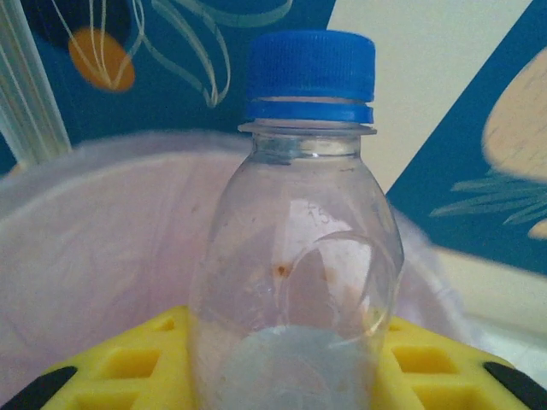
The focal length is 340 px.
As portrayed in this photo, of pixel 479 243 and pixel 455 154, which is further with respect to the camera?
pixel 479 243

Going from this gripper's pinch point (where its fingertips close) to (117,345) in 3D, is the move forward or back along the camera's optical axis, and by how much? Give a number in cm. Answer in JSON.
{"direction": "back", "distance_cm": 2.3}

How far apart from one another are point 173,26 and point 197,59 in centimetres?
3.1

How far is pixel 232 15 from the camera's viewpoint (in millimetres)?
257

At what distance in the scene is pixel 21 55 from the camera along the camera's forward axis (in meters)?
0.300

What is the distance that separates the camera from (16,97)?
1.053ft

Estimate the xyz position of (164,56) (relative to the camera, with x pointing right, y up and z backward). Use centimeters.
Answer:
(-9.6, 12.9, -29.2)

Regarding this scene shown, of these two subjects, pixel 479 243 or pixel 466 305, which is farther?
pixel 466 305

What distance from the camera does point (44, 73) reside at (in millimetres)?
325

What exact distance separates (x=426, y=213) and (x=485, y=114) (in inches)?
5.39

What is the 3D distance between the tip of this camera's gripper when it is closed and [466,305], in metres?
0.553

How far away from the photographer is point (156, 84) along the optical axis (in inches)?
12.43

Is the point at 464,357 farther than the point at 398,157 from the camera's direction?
No

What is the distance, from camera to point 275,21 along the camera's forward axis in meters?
0.255

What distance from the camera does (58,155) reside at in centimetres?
40.1

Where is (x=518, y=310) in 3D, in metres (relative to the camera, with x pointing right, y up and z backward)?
(0.381, -0.165, -0.519)

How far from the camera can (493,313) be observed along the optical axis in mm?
539

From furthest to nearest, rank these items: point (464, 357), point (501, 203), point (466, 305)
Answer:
point (466, 305), point (501, 203), point (464, 357)

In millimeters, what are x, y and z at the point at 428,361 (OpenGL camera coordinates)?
(32, -33, -69)

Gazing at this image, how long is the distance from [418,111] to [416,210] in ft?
0.450

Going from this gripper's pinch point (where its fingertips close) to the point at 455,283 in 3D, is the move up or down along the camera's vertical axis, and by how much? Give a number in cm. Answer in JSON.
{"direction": "down", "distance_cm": 8.1}

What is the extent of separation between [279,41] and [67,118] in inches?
14.88

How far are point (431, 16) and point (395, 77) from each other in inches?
1.94

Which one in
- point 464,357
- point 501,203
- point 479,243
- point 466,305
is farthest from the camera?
point 466,305

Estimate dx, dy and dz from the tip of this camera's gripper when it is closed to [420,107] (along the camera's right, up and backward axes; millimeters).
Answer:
(126, 119, -196)

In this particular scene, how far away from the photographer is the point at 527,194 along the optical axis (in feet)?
1.125

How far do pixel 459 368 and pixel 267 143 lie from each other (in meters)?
0.062
